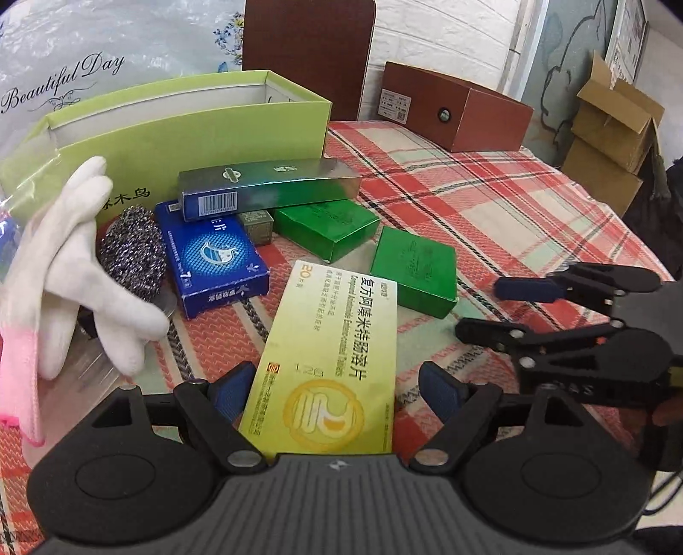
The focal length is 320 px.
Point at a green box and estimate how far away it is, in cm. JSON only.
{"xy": [414, 269], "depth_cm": 21.0}
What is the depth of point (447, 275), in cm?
21.2
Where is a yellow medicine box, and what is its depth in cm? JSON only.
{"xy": [329, 363], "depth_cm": 14.3}
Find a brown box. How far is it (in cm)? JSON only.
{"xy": [461, 109], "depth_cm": 38.1}
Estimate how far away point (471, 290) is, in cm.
23.4
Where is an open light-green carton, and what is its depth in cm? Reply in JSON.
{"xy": [184, 124], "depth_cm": 18.4}
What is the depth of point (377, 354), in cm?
14.9
